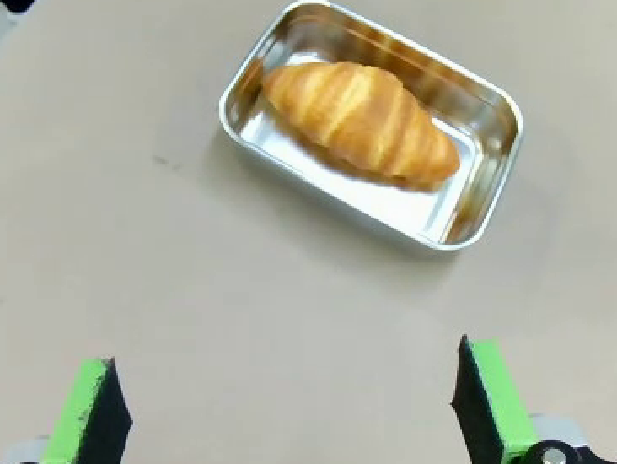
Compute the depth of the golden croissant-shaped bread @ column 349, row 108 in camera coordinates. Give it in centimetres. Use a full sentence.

The distance from the camera to the golden croissant-shaped bread @ column 349, row 108 is 40.3 centimeters.

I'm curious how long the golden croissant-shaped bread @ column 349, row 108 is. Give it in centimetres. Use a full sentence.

From one end to the other, the golden croissant-shaped bread @ column 349, row 108 is roughly 13.6 centimeters.

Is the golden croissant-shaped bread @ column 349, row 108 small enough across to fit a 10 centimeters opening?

Yes

